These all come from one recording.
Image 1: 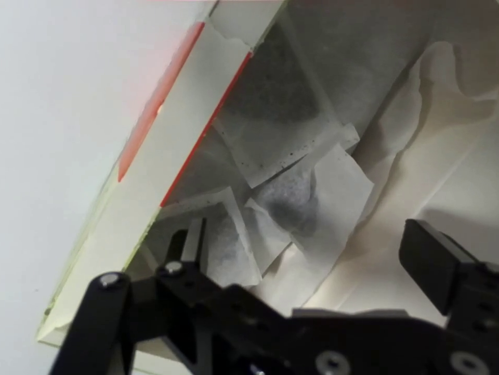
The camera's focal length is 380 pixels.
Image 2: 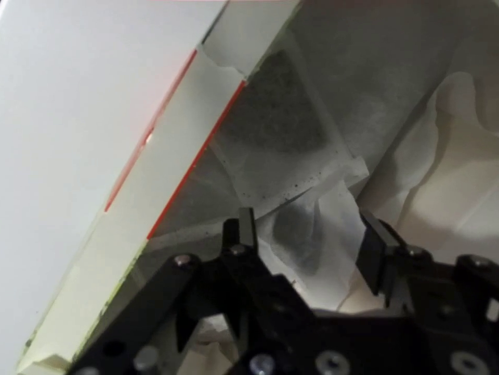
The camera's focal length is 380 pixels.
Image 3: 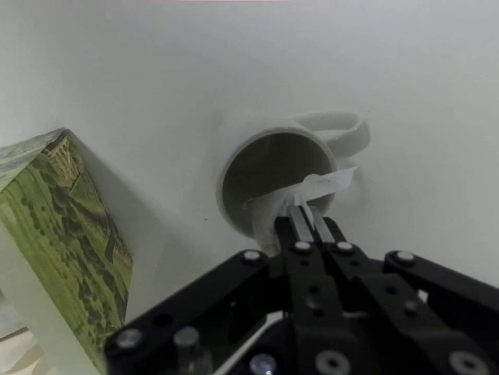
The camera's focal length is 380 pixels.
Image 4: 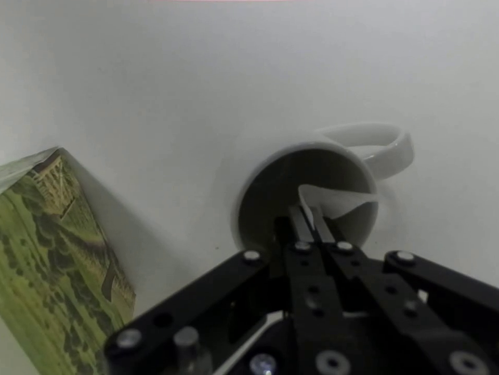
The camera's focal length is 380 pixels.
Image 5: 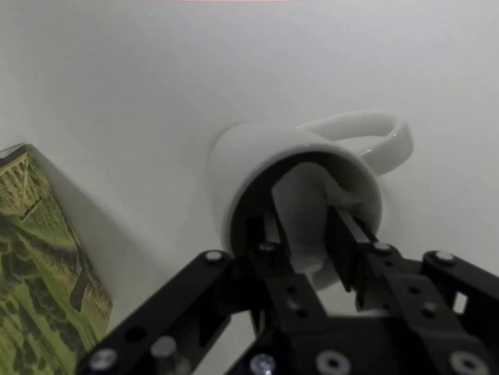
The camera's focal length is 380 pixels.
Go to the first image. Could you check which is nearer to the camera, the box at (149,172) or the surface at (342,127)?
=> The box at (149,172)
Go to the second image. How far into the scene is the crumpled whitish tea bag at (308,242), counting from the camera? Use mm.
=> Around 196 millimetres
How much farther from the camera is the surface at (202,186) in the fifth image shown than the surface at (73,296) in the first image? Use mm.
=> 94 millimetres
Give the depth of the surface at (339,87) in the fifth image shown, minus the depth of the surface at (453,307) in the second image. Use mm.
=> 157 millimetres
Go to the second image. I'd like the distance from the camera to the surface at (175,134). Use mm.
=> Around 137 millimetres
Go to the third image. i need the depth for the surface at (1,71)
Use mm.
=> Around 257 millimetres
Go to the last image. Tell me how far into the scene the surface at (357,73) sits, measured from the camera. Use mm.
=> Around 254 millimetres
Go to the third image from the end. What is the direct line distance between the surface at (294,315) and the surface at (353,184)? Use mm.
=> Around 276 millimetres
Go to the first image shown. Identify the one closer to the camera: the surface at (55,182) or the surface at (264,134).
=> The surface at (264,134)
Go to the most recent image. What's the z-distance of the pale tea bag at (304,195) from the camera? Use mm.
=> Around 188 millimetres
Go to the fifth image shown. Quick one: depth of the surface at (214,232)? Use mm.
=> Around 275 millimetres
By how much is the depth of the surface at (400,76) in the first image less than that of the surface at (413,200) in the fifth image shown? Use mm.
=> 69 millimetres
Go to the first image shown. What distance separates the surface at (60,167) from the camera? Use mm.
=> Around 268 millimetres
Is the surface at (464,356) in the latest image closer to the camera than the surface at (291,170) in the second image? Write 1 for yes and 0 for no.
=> 1
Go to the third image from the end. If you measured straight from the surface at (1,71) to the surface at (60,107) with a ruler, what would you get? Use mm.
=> Around 42 millimetres
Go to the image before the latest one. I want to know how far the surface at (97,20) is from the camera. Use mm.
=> Around 228 millimetres
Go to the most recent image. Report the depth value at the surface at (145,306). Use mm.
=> Around 96 millimetres
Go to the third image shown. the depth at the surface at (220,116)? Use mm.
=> Around 302 millimetres
